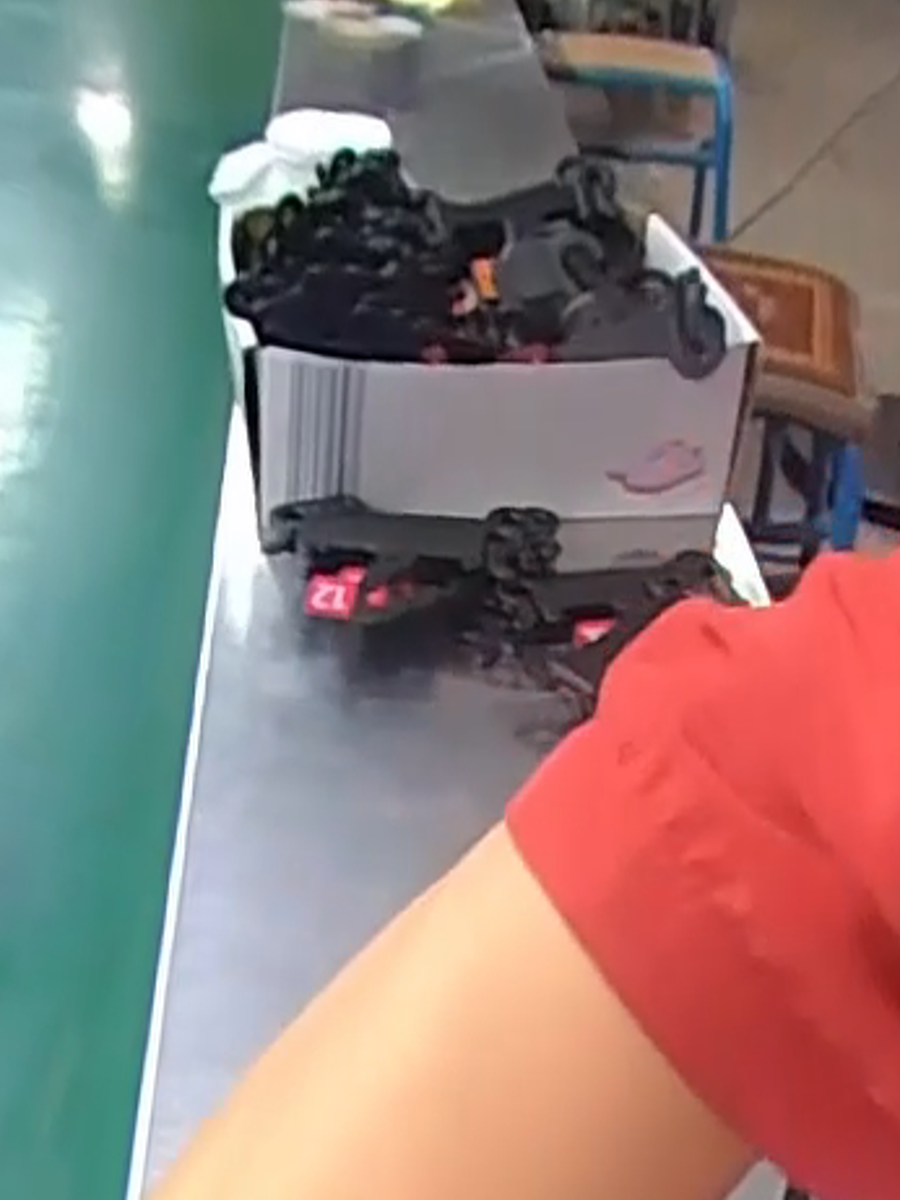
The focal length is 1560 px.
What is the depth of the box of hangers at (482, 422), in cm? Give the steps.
Edge pixels: (227, 337), (758, 337)
Actual span ≈ 25.0 cm
Span in pixels = 758 - 227 = 531 px
Depth = focal length × actual span / span in pixels = 1560 × 25.0 / 531 = 73.4 cm
